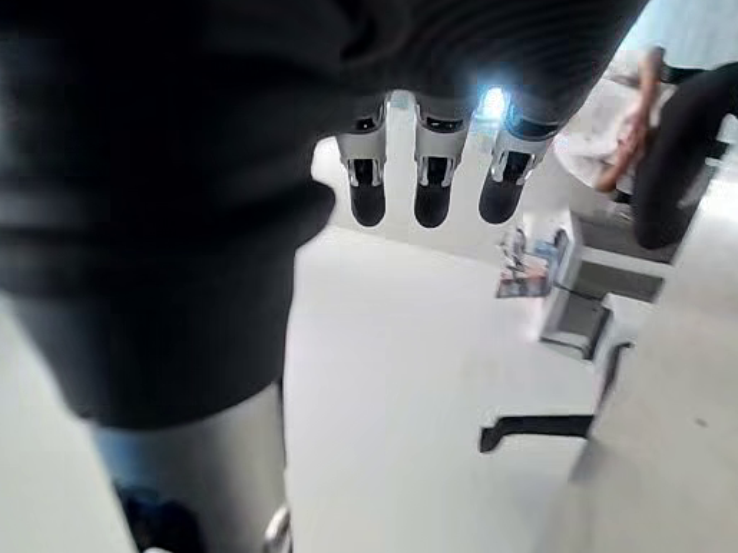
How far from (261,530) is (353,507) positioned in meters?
1.047

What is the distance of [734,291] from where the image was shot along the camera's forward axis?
367mm

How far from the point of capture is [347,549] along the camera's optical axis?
35.56 inches

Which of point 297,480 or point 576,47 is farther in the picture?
point 297,480

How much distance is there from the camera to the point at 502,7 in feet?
0.218

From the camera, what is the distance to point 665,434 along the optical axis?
39.5 cm

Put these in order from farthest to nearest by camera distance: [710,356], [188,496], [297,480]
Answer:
[297,480]
[710,356]
[188,496]

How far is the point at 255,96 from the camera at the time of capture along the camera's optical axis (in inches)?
2.01

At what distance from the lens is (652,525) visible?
1.175 feet

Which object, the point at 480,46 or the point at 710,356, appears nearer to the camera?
the point at 480,46

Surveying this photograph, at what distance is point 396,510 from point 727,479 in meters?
0.825

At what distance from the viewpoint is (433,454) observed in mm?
1103

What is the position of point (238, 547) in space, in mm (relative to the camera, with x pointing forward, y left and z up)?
(65, 20, -43)

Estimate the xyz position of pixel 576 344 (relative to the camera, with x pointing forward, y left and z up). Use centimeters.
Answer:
(147.5, -72.0, -23.7)

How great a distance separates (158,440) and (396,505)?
106.8 centimetres

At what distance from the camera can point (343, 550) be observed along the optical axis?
2.954 feet

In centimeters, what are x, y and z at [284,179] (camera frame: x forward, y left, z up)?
(5.8, 1.1, 1.3)

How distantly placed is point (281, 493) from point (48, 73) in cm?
6.5

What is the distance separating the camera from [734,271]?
1.247ft

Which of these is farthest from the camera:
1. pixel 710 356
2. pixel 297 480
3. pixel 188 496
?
pixel 297 480

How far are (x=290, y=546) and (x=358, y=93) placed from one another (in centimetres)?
7.7

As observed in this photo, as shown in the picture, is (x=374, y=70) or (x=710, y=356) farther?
(x=710, y=356)

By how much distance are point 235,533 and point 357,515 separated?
1041mm
